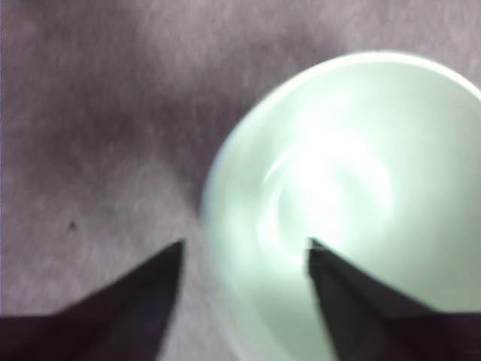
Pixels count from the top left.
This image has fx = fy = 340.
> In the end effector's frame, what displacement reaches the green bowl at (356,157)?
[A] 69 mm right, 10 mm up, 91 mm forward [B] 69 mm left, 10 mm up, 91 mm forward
[A]
